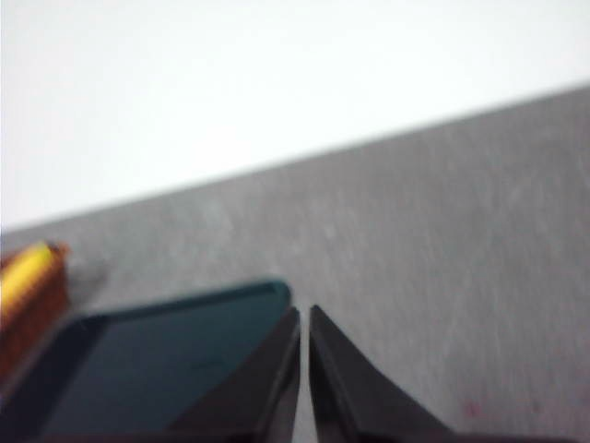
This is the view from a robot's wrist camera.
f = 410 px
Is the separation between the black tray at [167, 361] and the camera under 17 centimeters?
No.
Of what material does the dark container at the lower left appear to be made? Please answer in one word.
Plastic
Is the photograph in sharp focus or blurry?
Blurry
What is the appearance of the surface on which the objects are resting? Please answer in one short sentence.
The objects are resting on a flat grey surface.
